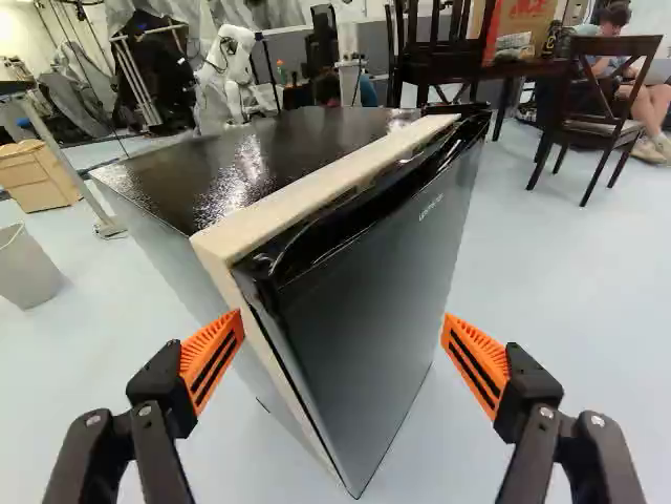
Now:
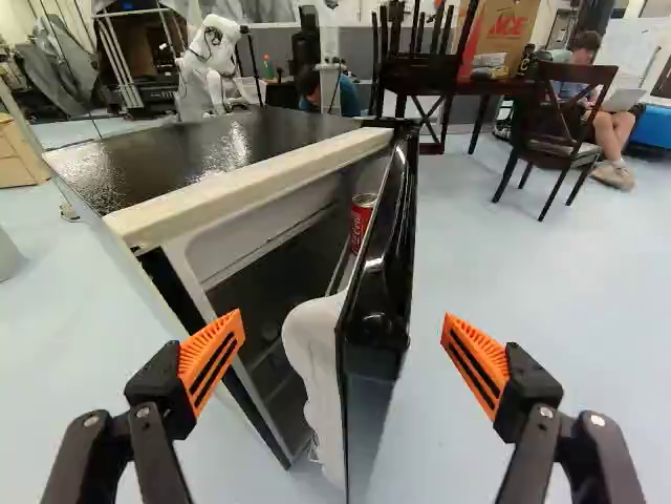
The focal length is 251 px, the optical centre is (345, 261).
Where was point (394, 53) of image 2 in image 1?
[413, 43]
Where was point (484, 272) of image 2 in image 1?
[530, 265]
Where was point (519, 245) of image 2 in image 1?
[563, 233]
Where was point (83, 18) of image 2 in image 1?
[99, 43]
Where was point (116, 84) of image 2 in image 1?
[136, 103]
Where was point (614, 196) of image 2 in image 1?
[656, 175]
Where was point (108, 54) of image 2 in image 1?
[126, 75]
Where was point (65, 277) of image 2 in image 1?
[106, 294]
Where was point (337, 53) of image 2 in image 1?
[355, 48]
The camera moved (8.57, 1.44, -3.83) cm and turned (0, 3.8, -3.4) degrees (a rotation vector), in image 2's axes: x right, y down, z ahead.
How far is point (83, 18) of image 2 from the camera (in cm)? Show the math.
Same point in image 1: (99, 43)
Lens distortion: too large to triangulate
Estimated depth ≈ 452.4 cm
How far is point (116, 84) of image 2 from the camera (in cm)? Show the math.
Same point in image 1: (136, 103)
Lens distortion: too large to triangulate
Estimated depth ≈ 397.9 cm
